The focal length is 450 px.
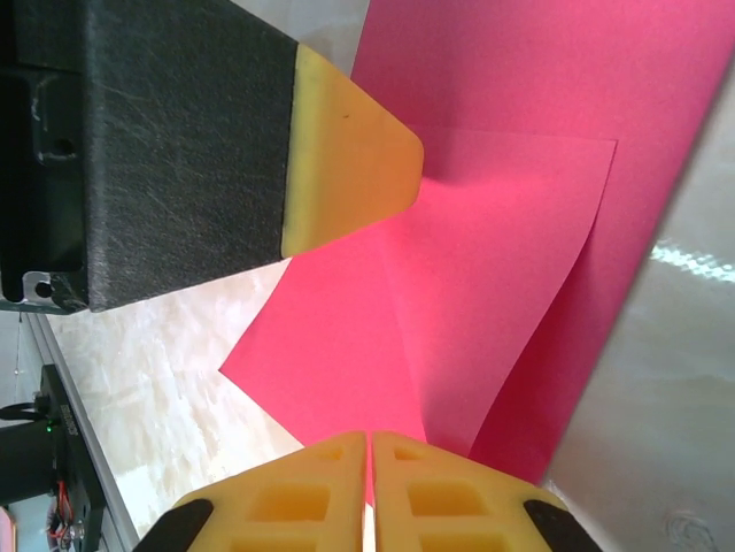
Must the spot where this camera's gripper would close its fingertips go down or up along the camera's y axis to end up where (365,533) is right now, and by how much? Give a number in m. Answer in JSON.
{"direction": "down", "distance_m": 0.038}

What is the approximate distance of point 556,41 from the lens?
0.300 feet

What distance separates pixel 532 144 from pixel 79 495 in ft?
1.30

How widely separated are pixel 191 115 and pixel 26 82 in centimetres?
2.3

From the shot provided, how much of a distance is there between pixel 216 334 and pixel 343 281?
0.09 meters

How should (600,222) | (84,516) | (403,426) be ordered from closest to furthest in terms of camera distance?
(600,222) < (403,426) < (84,516)

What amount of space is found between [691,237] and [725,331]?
16 millimetres

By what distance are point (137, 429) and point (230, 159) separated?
264 millimetres

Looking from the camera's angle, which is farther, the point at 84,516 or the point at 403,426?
the point at 84,516

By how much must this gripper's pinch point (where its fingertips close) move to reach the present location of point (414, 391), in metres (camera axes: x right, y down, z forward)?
(0.011, -0.007, 0.024)

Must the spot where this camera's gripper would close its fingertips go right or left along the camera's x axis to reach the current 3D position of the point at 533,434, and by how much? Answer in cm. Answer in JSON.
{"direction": "right", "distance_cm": 3.4}

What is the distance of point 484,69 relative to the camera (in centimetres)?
10.3

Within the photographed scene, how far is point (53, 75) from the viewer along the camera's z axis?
6.1cm

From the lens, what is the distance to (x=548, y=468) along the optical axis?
0.306ft

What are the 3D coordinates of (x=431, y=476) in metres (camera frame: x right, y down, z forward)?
(0.010, 0.031, 0.070)

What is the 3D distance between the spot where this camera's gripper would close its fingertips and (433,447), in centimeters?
1.8

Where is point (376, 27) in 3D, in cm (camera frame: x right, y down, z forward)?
(0.2, -7.2, 12.7)

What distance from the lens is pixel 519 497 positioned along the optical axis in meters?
0.06

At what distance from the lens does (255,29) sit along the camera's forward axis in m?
0.06

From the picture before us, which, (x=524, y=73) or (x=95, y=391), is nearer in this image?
(x=524, y=73)

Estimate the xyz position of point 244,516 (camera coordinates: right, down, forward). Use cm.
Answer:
(-1.7, 3.1, 6.0)

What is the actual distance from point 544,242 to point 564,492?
0.05 m

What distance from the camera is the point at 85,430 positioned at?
1.196ft

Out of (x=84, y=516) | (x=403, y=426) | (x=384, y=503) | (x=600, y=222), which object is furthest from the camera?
(x=84, y=516)

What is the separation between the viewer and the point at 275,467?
73 mm

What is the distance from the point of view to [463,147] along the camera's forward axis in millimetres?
107

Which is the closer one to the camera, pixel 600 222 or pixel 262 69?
pixel 262 69
